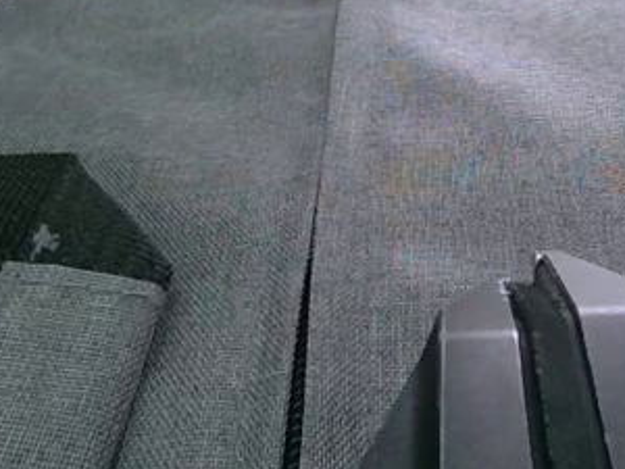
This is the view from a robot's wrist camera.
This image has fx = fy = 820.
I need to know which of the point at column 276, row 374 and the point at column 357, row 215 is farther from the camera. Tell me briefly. The point at column 357, row 215 sits farther back.
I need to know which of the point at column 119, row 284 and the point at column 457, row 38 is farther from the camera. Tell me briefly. The point at column 457, row 38 sits farther back.
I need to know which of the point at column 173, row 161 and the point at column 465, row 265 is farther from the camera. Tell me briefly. The point at column 173, row 161 sits farther back.
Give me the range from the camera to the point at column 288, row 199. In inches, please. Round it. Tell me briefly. 6 in.
